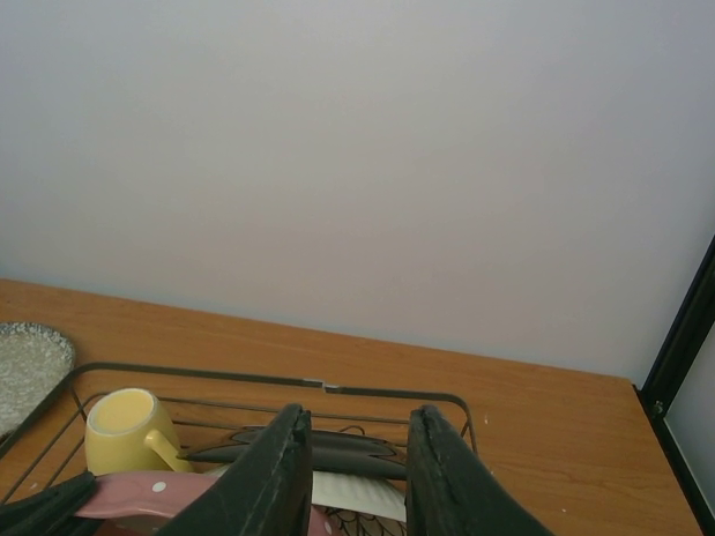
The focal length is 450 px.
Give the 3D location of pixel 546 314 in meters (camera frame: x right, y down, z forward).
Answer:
(0.268, 0.066, 0.638)

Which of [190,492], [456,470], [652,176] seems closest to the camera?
[456,470]

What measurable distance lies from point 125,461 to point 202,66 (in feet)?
1.53

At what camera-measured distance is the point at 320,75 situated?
553 millimetres

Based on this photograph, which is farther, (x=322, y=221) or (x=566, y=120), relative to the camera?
(x=322, y=221)

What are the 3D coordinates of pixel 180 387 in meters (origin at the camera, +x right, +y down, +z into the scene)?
(-0.236, 0.159, 0.600)

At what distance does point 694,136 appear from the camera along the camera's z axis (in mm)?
502

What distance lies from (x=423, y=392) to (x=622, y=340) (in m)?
0.29

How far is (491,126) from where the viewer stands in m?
0.54

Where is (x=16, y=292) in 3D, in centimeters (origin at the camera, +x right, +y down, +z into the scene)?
(-59.8, 4.4, 78.1)

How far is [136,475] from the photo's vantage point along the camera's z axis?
0.767 ft

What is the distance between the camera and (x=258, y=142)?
1.997 feet

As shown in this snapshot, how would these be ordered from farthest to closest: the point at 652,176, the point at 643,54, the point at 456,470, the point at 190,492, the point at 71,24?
the point at 71,24
the point at 652,176
the point at 643,54
the point at 190,492
the point at 456,470

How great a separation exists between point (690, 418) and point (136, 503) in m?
0.66

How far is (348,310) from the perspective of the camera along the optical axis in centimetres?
70.3

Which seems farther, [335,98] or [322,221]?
[322,221]

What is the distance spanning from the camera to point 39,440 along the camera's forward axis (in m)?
0.52

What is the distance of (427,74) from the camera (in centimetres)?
52.8

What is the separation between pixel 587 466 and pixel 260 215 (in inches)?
20.72

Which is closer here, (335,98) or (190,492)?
(190,492)

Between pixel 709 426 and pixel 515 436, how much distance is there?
0.771ft

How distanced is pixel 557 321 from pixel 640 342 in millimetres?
116

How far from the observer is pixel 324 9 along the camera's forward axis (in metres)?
0.52
